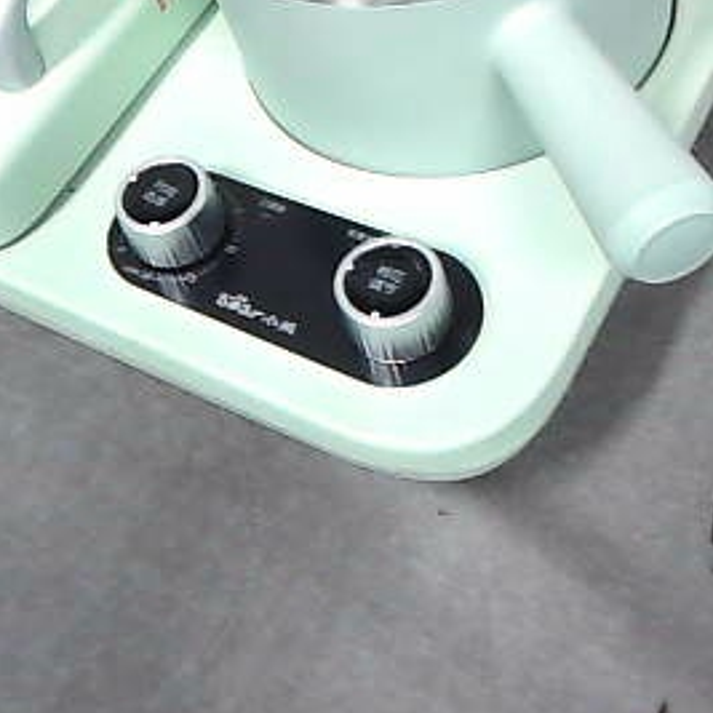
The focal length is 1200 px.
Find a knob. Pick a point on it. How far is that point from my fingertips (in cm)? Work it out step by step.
Where the fingertips would meet: at (276, 512), depth ~ 12.3 cm
Knob: at (391, 281), depth ~ 35.4 cm
Forward = object depth - fingertip depth = 35.4 - 12.3 = 23.1 cm
Right of the fingertips ~ 3.6 cm
Down from the fingertips ~ -1.2 cm
Total distance = sqrt(forward**2 + right**2 + down**2) = sqrt(23.1**2 + 3.6**2 + (-1.2)**2) = 23.4 cm
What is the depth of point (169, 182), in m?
0.395
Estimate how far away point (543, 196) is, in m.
0.378
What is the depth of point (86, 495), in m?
0.418
